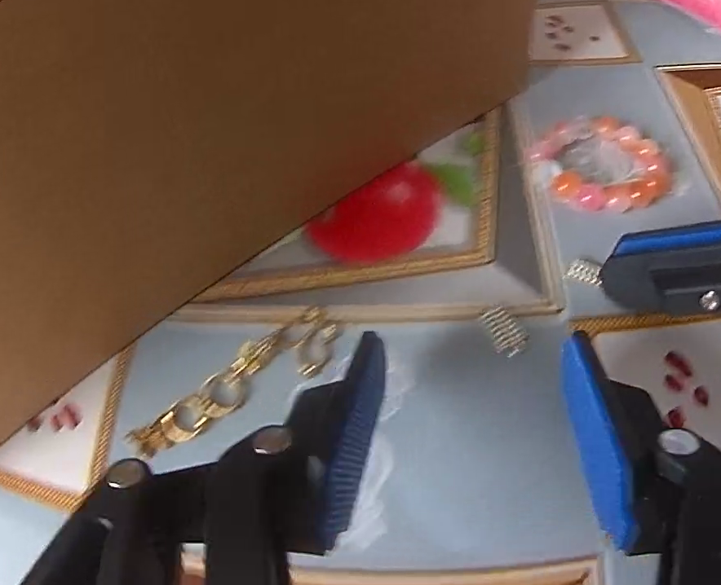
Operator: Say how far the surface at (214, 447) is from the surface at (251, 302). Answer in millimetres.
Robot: 48
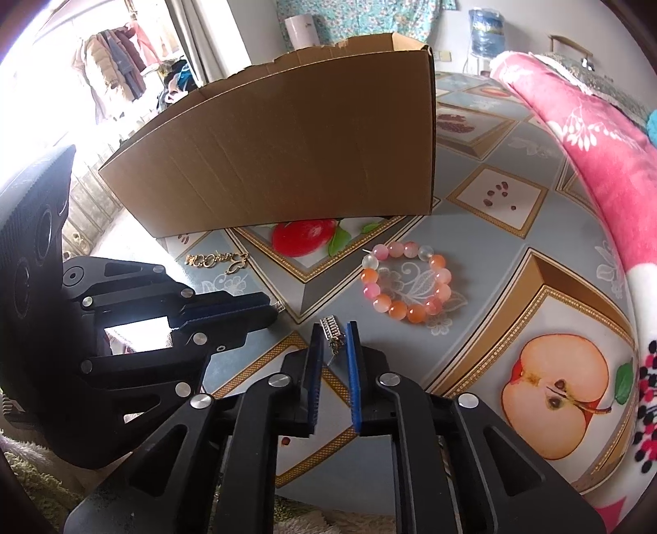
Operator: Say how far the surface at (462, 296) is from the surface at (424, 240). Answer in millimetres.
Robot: 46
